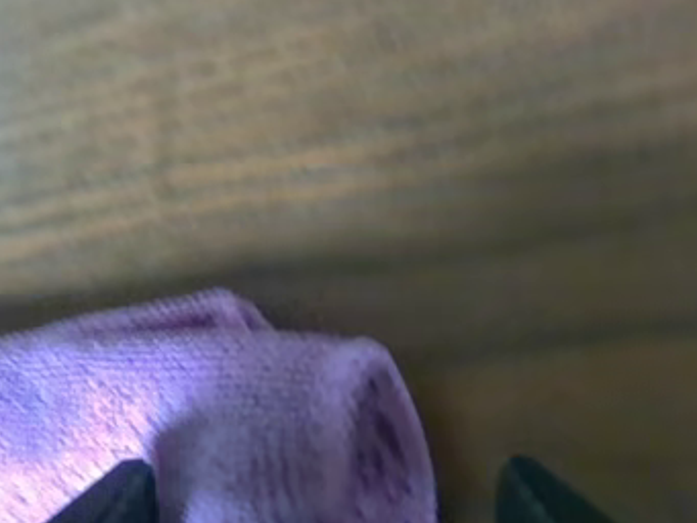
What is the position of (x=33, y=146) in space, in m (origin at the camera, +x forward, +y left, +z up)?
(0.148, 0.072, 0.026)

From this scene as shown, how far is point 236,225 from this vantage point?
0.419ft

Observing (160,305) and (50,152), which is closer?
(160,305)

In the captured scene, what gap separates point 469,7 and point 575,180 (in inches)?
1.43

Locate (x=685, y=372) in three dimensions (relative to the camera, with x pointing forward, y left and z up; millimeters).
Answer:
(99, -49, -16)

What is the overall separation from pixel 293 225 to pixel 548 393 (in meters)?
0.053

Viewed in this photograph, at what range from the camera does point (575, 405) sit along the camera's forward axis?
0.103 metres

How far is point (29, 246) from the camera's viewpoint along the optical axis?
0.145m

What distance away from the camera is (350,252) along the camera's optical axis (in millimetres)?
119

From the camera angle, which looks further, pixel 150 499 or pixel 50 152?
pixel 50 152

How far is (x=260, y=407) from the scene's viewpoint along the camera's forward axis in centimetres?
9.4

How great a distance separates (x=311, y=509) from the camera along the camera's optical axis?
91mm

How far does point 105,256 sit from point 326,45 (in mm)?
63

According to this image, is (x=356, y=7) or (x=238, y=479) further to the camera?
(x=356, y=7)

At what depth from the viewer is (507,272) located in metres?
0.109

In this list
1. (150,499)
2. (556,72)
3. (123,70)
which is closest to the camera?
(150,499)

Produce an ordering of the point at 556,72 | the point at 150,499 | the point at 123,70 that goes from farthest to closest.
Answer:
the point at 123,70 → the point at 556,72 → the point at 150,499

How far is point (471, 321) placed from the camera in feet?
0.361

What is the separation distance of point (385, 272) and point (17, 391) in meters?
0.069

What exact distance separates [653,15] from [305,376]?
0.078 metres

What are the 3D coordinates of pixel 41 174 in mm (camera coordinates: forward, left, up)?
(147, 69, 20)

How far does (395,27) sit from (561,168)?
40mm

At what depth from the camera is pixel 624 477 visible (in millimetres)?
100
